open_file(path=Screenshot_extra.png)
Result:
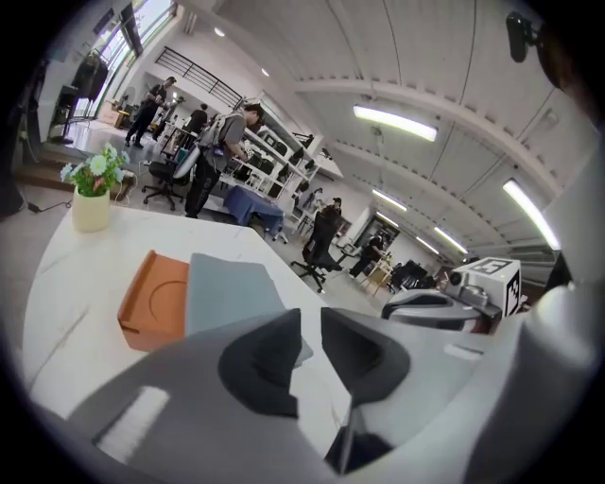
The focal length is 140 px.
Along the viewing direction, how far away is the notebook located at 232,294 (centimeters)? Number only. 21
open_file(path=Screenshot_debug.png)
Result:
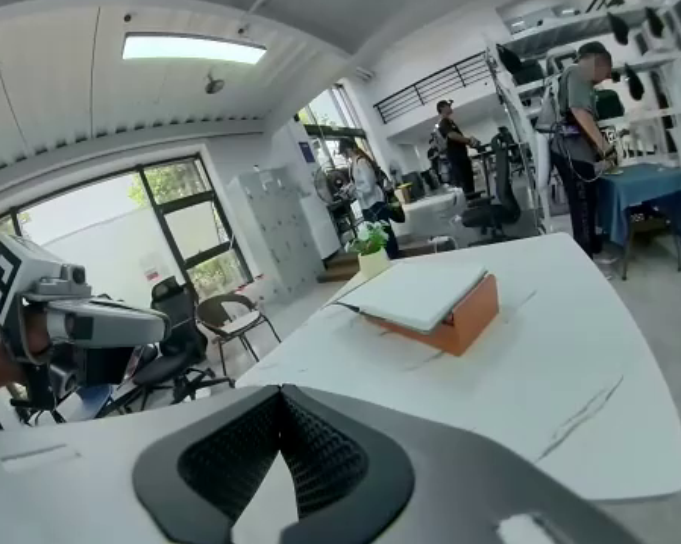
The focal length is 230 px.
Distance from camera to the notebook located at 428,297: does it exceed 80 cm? No
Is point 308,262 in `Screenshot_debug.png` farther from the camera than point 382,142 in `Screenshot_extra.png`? Yes
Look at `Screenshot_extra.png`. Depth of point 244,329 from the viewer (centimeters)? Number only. 6
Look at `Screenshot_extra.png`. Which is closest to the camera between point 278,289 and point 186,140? point 278,289
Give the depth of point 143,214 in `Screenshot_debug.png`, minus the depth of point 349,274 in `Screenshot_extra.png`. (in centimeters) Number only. -153
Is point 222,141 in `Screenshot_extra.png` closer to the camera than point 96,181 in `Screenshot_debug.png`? Yes
